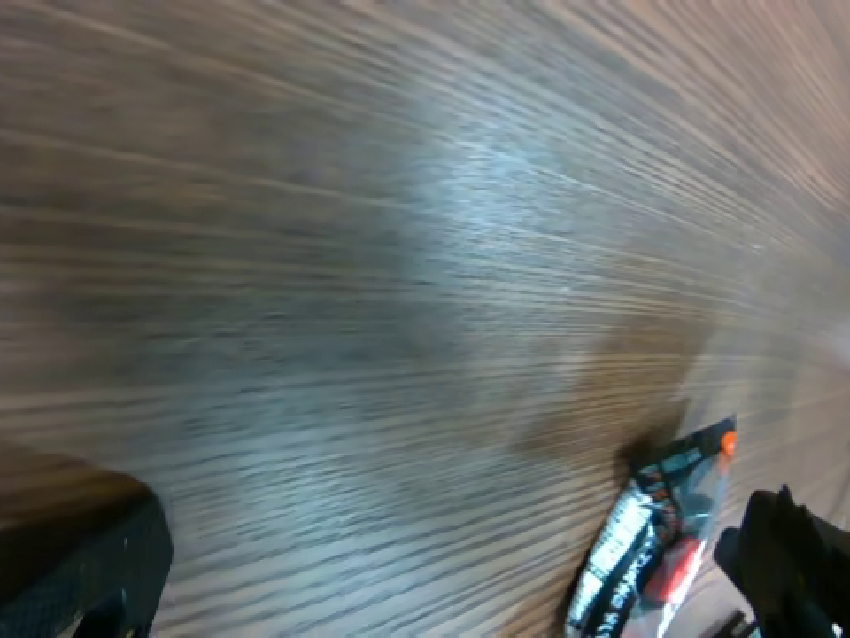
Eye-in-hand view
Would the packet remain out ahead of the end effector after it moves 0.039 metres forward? yes
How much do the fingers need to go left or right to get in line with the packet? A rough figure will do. right 0.07 metres
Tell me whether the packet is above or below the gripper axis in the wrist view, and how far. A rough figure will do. down 0.11 metres
